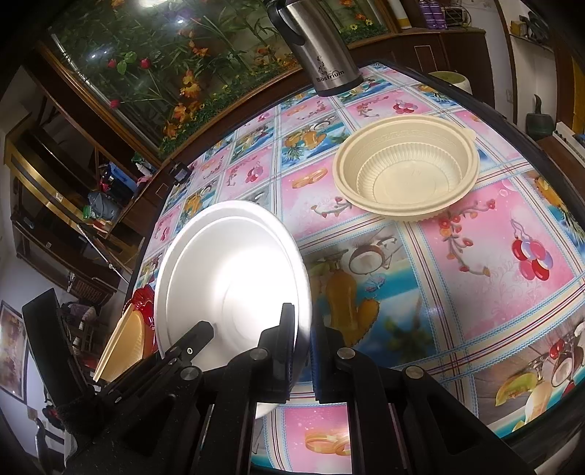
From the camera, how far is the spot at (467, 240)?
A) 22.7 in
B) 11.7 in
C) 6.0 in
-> C
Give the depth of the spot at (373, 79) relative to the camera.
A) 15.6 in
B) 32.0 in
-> A
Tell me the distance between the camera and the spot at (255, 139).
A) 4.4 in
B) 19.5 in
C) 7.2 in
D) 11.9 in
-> B
